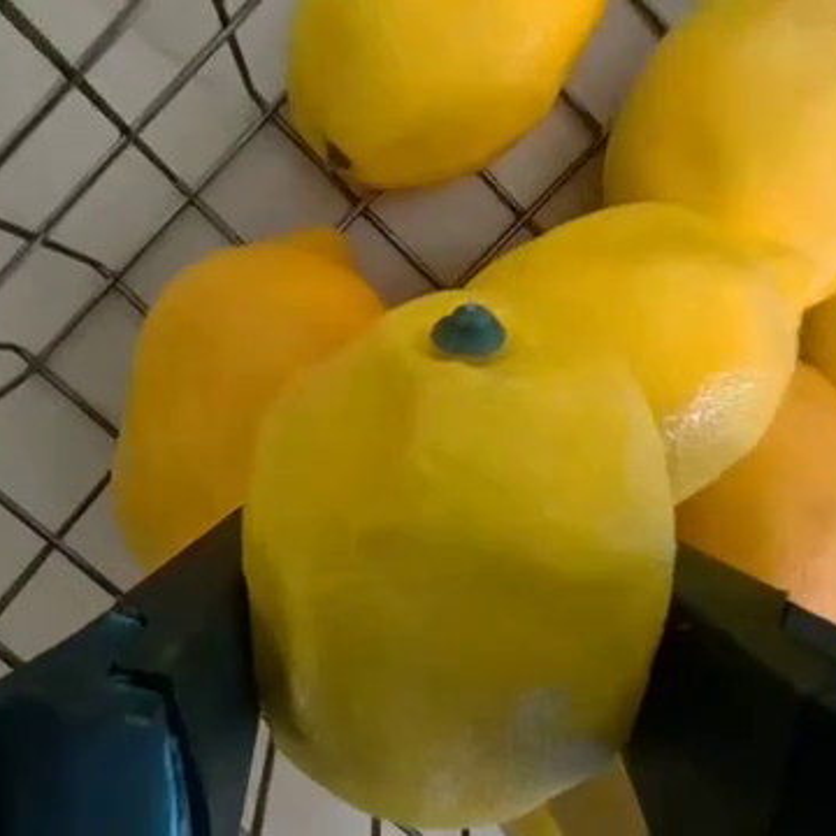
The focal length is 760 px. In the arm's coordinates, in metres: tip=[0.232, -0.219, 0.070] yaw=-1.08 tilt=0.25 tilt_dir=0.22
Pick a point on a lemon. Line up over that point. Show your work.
Lemon: pixel (460, 558)
Where the gripper would land: (418, 543)
Error right in the picture ≈ -0.002 m
Error up in the picture ≈ 0.008 m
Picture right, in the arm's axes = (cos(yaw), sin(yaw)) = (cos(-1.08), sin(-1.08)) = (0.471, -0.882)
Picture up, in the arm's axes = (-sin(yaw), cos(yaw)) = (0.882, 0.471)
Move = error right * picture right + error up * picture up = -0.002 * (0.471, -0.882) + 0.008 * (0.882, 0.471) = (0.006, 0.006) m
Target = tip + move = (0.232, -0.219) + (0.006, 0.006) = (0.238, -0.213) m
Distance to move = sqrt(0.006^2 + 0.006^2) = 0.008 m
Lined up already (within 0.02 m)? 0.008 < 0.02, so yes
